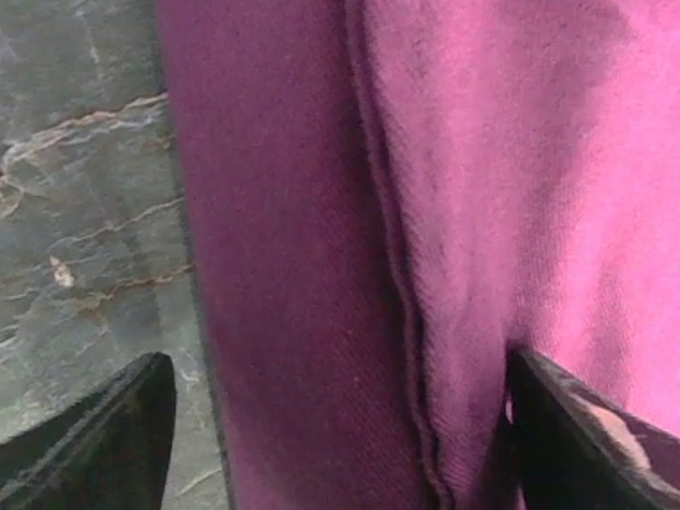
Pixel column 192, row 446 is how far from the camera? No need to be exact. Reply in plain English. Somewhere near 0.17 metres.
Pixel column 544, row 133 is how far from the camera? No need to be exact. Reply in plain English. Somewhere near 0.15 metres.
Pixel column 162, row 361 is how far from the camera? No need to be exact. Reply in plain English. Somewhere near 0.14 metres.
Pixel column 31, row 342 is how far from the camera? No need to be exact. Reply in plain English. Somewhere near 0.14 metres.
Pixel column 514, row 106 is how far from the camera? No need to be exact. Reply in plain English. Somewhere near 0.15 metres.
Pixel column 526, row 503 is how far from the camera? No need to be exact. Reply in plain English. Somewhere near 0.13 metres.
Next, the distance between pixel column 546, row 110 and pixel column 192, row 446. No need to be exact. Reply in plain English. About 0.10 metres apart.
